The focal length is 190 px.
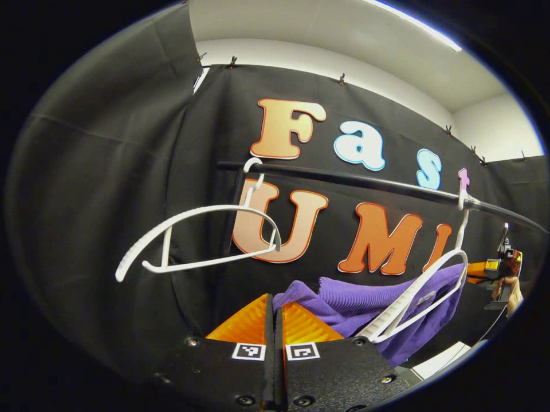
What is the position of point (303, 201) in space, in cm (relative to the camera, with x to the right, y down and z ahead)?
(9.5, -1.9, 61.0)

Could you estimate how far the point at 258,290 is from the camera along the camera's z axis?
0.635m

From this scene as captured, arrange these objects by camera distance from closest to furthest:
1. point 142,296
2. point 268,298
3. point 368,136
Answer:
point 268,298 → point 142,296 → point 368,136

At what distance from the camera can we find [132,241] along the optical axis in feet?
1.446

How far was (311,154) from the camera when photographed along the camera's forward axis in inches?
24.80

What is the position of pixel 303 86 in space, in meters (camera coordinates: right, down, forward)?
(0.126, -0.611, 0.653)

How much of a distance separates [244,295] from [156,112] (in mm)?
852

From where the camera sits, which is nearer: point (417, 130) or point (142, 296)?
point (142, 296)

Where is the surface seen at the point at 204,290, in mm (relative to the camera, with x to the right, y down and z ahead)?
(-307, 413, 672)

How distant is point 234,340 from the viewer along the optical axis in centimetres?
6.6

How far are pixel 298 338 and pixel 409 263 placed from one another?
80.6 cm

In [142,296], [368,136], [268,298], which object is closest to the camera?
[268,298]

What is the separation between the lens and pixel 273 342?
6.7 centimetres

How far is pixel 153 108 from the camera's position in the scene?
438 millimetres

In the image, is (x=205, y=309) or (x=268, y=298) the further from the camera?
(x=205, y=309)

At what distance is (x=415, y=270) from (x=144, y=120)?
1246 mm

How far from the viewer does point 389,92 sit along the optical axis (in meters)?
0.675

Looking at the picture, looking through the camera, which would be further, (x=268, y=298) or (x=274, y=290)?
(x=274, y=290)

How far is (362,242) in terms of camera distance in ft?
1.990

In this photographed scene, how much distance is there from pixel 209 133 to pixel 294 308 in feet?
2.419

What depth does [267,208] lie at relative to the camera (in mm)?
615

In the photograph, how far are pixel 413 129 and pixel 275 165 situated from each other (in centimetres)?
86.0

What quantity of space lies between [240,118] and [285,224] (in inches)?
19.51
